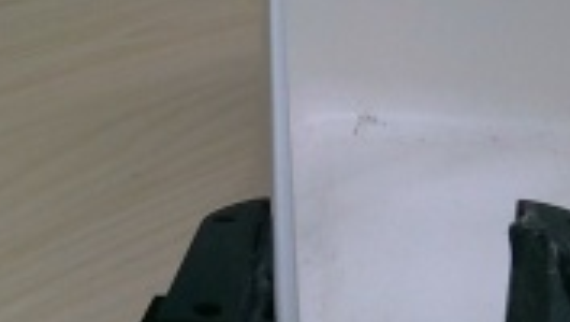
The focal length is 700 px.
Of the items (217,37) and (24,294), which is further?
(217,37)

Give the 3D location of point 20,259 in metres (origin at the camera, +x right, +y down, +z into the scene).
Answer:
(-0.098, 0.037, 0.265)

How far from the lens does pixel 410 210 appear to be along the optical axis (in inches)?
11.25

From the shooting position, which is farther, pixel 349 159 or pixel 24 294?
pixel 349 159

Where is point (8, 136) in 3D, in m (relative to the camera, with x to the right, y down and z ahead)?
(-0.120, -0.010, 0.315)

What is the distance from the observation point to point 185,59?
365 mm

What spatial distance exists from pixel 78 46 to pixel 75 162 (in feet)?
0.29

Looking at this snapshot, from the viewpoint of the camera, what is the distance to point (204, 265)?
8.5 cm

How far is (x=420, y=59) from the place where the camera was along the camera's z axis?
1.036 ft

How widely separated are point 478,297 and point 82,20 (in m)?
0.25

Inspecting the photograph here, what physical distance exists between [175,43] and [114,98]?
0.05m

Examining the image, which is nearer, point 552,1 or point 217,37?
point 552,1

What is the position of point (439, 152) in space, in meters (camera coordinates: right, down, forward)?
(0.070, -0.003, 0.312)

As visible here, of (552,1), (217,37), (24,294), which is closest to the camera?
(24,294)

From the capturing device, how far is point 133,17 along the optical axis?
39.1 centimetres

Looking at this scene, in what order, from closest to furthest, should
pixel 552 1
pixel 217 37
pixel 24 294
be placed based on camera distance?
pixel 24 294 → pixel 552 1 → pixel 217 37

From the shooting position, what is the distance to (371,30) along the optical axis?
310 millimetres

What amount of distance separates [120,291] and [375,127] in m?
0.14

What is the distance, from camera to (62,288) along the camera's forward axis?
10.08 inches

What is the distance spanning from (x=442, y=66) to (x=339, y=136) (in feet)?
0.19

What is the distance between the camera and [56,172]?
30.0 centimetres

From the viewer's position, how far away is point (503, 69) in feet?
1.04

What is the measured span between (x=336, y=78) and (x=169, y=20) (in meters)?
0.12
